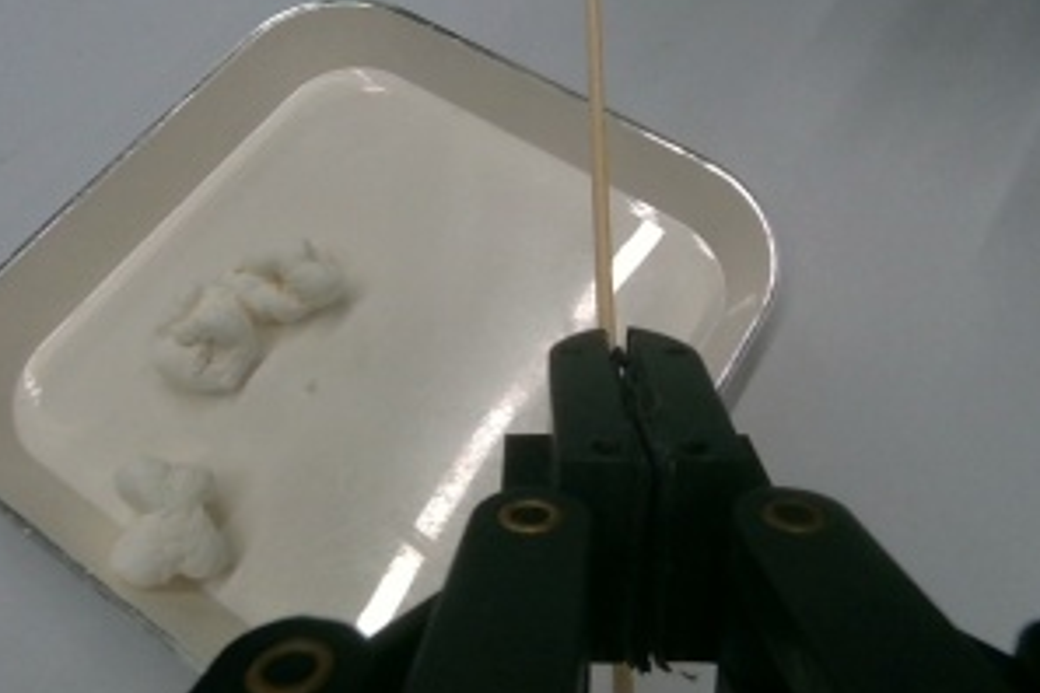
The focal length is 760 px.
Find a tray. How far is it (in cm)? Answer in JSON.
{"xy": [365, 141], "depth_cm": 20.6}
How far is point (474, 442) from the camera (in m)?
0.172
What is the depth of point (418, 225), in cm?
19.5
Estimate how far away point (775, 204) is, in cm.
20.1
